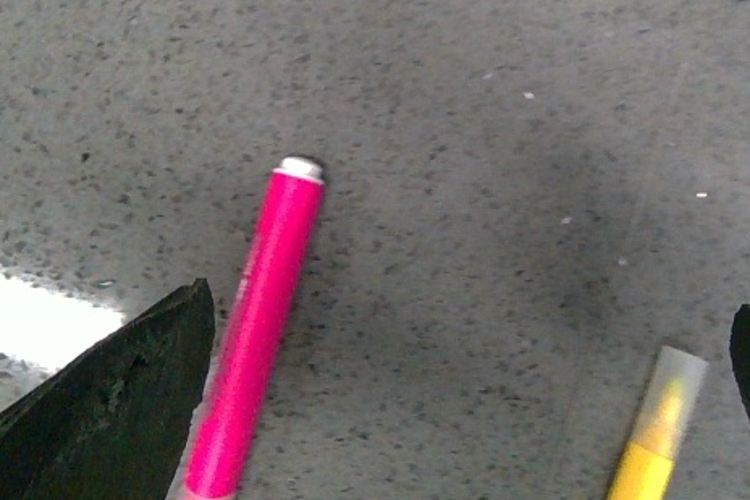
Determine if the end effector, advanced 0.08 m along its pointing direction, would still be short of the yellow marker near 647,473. no
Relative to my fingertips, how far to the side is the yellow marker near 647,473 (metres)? right by 0.065 m
